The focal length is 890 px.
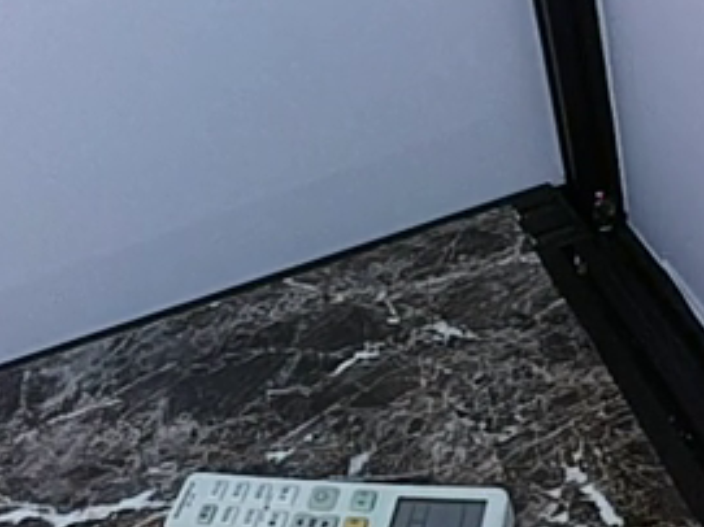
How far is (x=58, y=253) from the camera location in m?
0.545

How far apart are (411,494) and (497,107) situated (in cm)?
27.4

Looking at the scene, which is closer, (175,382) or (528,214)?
(175,382)

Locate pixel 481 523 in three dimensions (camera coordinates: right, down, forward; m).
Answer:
(0.050, 0.102, 0.336)

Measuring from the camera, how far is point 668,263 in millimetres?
508

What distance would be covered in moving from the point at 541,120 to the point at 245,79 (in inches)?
7.40

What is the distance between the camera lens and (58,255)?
0.546 metres

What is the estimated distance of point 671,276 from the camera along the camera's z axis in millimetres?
501

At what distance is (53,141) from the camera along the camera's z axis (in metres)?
0.506

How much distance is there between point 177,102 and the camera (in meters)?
0.507

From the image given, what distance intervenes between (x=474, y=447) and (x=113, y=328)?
0.857 ft

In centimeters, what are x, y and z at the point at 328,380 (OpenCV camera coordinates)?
(-1.2, 6.0, 45.5)

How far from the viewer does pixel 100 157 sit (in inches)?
20.31

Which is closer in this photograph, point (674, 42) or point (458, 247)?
point (674, 42)

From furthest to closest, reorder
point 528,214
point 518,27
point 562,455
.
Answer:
point 528,214
point 518,27
point 562,455

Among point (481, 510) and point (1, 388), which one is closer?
point (481, 510)

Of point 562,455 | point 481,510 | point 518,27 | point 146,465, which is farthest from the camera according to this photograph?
point 518,27

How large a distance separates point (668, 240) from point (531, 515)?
0.214 meters

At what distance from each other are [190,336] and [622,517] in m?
0.279

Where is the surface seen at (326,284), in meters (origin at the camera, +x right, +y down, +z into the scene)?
(-0.015, 0.012, 0.523)

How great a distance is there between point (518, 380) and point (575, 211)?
0.177 m

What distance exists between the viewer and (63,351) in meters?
0.543

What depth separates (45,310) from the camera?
564 mm
